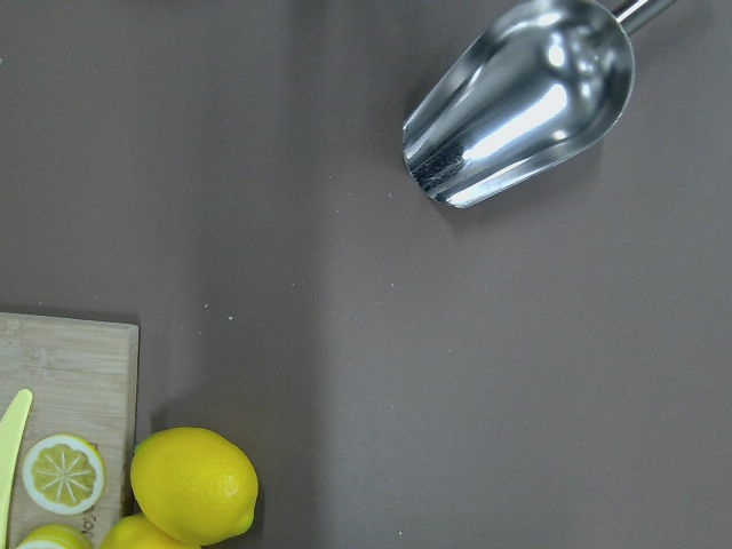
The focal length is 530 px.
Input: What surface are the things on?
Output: A plain grey-brown tabletop
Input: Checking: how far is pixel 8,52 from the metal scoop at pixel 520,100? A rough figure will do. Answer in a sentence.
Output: The distance is about 14 inches.
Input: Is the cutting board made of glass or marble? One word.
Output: Wood
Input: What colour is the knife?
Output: Pale yellow-green
